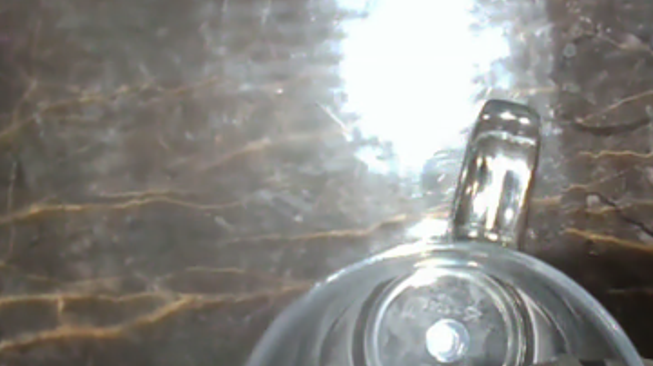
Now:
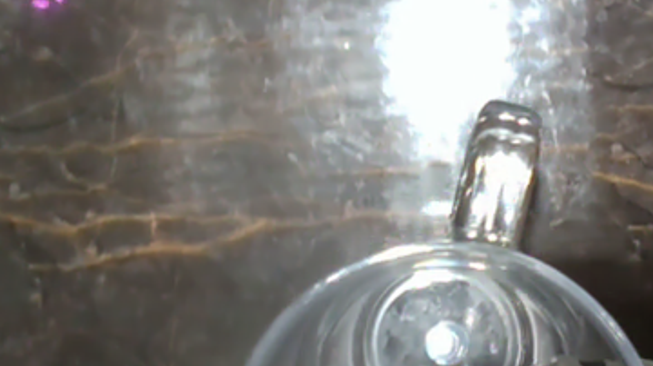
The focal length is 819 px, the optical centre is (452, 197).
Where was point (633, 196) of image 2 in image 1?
[613, 255]
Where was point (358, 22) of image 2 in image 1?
[291, 64]
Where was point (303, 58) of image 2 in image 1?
[229, 107]
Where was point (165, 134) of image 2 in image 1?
[71, 200]
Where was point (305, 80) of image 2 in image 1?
[233, 132]
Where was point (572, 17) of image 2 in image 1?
[536, 52]
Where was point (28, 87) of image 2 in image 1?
out of view
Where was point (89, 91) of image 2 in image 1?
out of view
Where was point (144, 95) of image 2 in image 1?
[44, 154]
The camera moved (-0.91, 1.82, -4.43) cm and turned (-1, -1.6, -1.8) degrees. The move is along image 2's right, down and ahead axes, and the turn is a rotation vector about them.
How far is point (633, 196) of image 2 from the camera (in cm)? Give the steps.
Same point in image 1: (613, 255)
Lens distortion: small
Corrected for the turn = (613, 255) rotated by (1, 1.6, 1.8) degrees = (635, 246)
Disparity in y = 246 − 196 = 50 px
Pixels from centre = 246 − 197 = 49 px
Depth = (focal length × move down − pixels from centre × move ahead) ÷ disparity = (819 × 1.82 − 49 × (-4.43)) ÷ 50 = (1490.58 − (-217.07)) ÷ 50 = 1707.65 ÷ 50 = 34.2 cm
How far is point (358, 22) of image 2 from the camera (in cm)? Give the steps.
Same point in image 1: (291, 64)
Lens distortion: small
Corrected for the turn = (291, 64) rotated by (1, 1.6, 1.8) degrees = (319, 45)
Disparity in x = 319 − 358 = -39 px
Pixels from centre = 319 − 452 = -133 px
Depth = (focal length × move right − pixels from centre × move ahead) ÷ disparity = (819 × (-0.91) − (-133) × (-4.43)) ÷ (-39) = (-745.29 − 589.19) ÷ (-39) = -1334.48 ÷ (-39) = 34.2 cm
